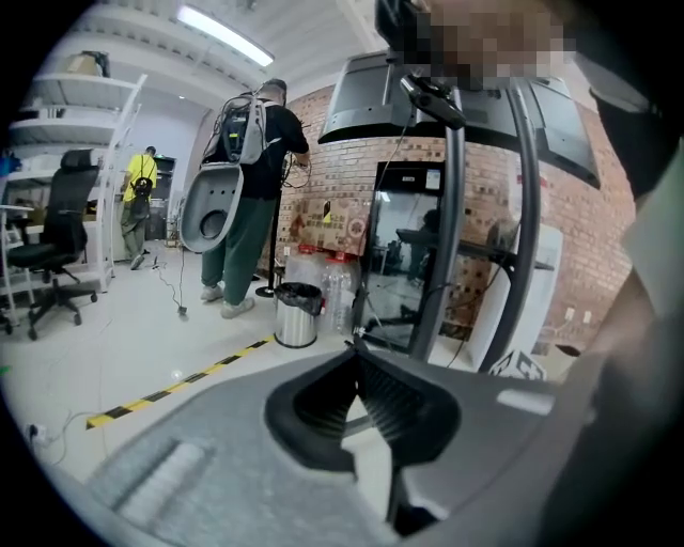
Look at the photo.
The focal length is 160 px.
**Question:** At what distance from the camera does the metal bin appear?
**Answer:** 729 mm

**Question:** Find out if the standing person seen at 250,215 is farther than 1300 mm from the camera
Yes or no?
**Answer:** No

